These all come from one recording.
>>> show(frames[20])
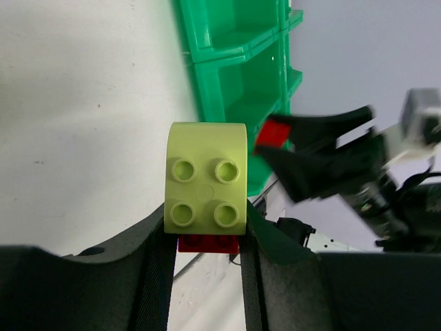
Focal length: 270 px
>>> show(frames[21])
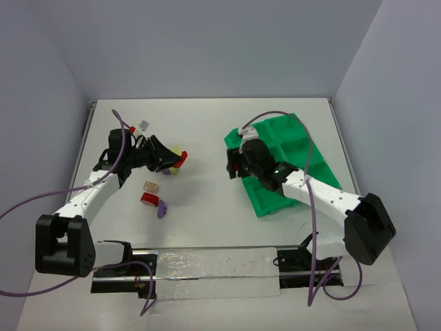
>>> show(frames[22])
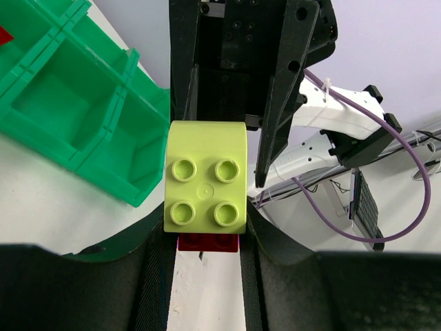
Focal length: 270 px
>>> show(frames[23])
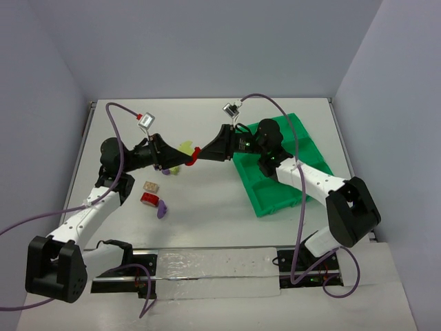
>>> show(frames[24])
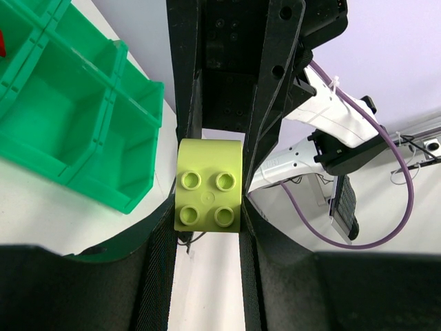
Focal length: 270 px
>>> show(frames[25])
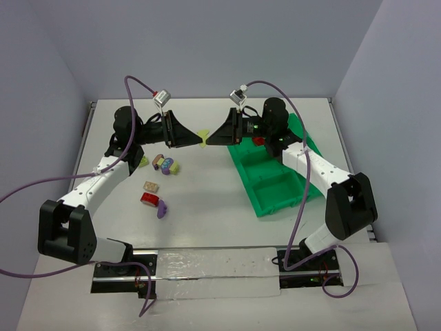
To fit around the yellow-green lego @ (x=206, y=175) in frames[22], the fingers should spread 3.1 cm.
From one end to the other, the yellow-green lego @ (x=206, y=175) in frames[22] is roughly 4.4 cm.
